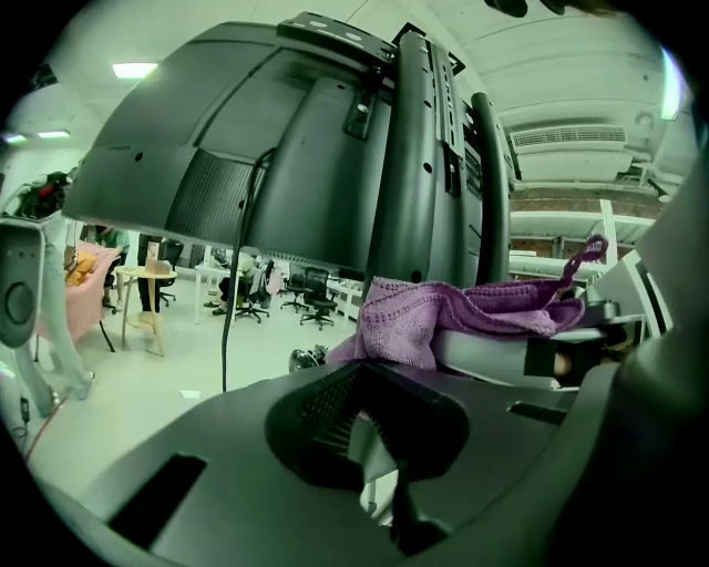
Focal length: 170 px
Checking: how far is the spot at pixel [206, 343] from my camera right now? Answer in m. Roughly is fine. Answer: 1.48 m
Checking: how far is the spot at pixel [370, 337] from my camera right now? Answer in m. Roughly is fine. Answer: 0.11 m
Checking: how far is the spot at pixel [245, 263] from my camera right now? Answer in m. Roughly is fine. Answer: 2.21 m
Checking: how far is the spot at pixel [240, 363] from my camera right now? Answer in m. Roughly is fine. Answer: 1.43 m
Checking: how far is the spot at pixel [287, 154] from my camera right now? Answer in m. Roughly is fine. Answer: 0.15 m
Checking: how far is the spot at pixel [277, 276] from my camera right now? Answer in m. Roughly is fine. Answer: 2.51 m
